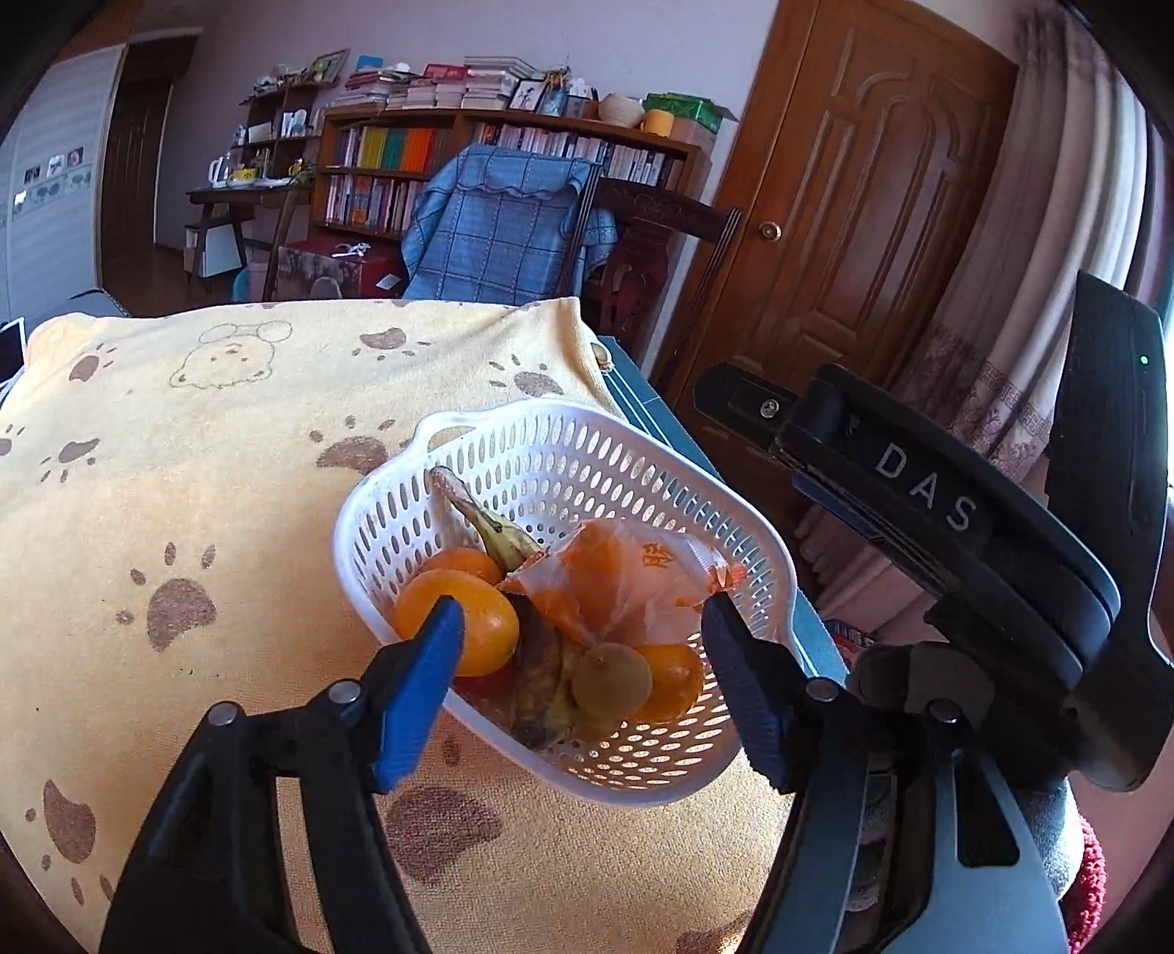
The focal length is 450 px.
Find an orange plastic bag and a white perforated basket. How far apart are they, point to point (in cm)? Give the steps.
Orange plastic bag: pixel (621, 581), depth ~ 16.1 cm
White perforated basket: pixel (552, 465), depth ~ 25.3 cm
Offset in the image plane ~ 5.5 cm
Depth offset = 25.3 - 16.1 = 9.2 cm
Straight-line distance = sqrt(offset in the image plane**2 + depth offset**2) = sqrt(5.5**2 + 9.2**2) = 10.7 cm
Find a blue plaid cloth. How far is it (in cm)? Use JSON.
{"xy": [491, 227], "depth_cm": 114.0}
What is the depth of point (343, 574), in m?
0.127
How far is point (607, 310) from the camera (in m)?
1.171
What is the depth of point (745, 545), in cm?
21.8
